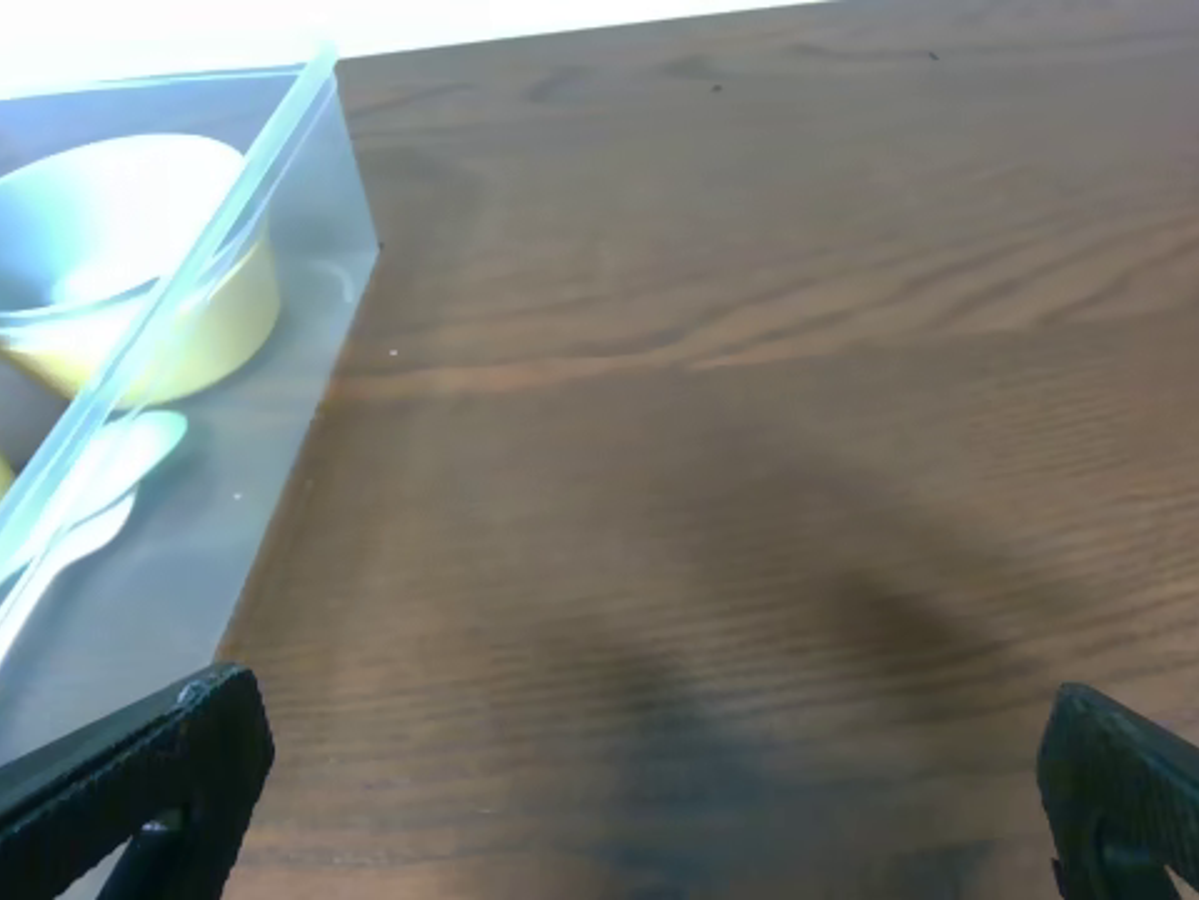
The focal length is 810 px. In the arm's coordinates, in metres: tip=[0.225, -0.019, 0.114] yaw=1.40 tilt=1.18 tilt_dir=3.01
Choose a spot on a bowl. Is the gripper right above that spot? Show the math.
Bowl: pixel (103, 251)
Spot straight below the gripper: below the picture
Gap right in the picture ≈ -0.247 m
Gap up in the picture ≈ 0.261 m
Picture right, in the arm's axes = (cos(yaw), sin(yaw)) = (cos(1.40), sin(1.40)) = (0.170, 0.985)
Picture up, in the arm's axes = (-sin(yaw), cos(yaw)) = (-0.985, 0.170)
Move = gap right × picture right + gap up × picture up = -0.247 × (0.170, 0.985) + 0.261 × (-0.985, 0.170) = (-0.299, -0.199) m
Goal = tip + move = (0.225, -0.019) + (-0.299, -0.199) = (-0.074, -0.218) m
Length of the move = √((-0.299)² + (-0.199)²) = 0.359 m
Lined up (within 0.02 m)? 0.359 ≥ 0.02, so no
